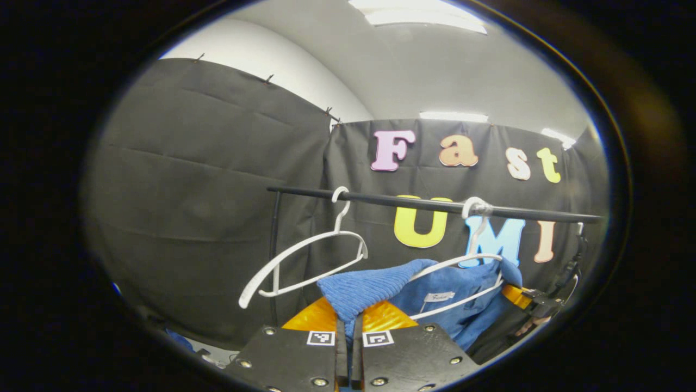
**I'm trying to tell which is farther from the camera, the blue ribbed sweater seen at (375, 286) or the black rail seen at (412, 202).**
the black rail

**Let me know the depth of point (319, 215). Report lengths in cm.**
113 centimeters

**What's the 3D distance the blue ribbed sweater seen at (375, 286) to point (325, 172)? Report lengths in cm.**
114 centimeters

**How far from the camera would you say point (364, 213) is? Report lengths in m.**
1.02 meters

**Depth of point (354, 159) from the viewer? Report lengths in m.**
1.16 meters

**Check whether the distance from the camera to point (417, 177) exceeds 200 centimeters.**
no

